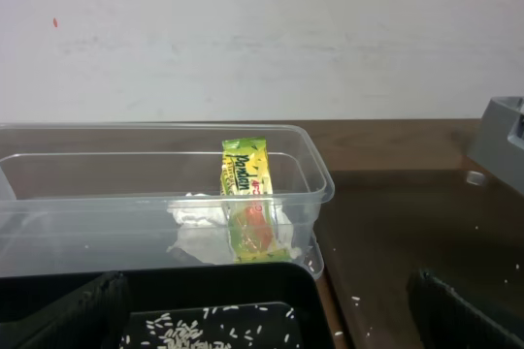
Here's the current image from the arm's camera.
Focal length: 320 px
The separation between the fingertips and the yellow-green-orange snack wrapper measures 223 millimetres.
